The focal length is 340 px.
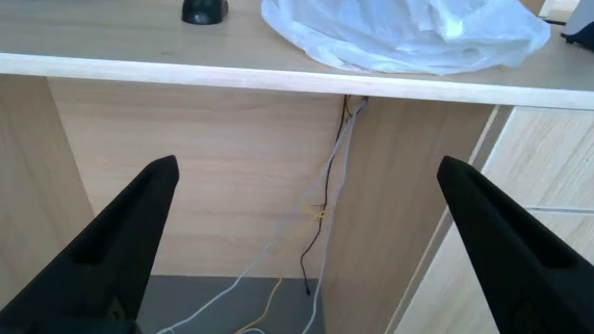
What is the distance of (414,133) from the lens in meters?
0.520

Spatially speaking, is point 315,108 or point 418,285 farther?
point 315,108

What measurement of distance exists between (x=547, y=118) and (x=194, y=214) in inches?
35.27

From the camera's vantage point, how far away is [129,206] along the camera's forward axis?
0.314 ft

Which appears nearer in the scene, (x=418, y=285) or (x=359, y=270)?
(x=418, y=285)

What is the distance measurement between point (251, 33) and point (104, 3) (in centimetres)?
24.5

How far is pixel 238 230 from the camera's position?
1052 mm

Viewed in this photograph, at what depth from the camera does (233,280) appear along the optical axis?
114.8 centimetres

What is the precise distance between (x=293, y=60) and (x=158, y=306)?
3.444 ft

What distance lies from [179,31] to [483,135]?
13.93 inches

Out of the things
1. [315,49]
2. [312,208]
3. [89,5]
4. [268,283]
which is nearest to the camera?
[315,49]

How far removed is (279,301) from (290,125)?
619mm

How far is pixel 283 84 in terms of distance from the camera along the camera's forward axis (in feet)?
0.931

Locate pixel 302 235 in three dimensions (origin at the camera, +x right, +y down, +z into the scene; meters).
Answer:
(0.013, 0.222, 1.068)

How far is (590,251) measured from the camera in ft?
1.561

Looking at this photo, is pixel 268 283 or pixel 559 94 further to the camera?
pixel 268 283

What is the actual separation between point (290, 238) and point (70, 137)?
679 millimetres

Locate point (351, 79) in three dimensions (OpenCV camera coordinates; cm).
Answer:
(4.5, -7.3, 28.8)

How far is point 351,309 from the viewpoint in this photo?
0.808m

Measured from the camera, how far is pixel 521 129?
34.1 centimetres

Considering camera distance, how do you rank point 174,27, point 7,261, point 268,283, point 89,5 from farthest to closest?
1. point 268,283
2. point 7,261
3. point 89,5
4. point 174,27

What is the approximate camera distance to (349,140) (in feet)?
2.790

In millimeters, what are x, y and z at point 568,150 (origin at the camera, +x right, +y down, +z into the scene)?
(280, -17, 353)
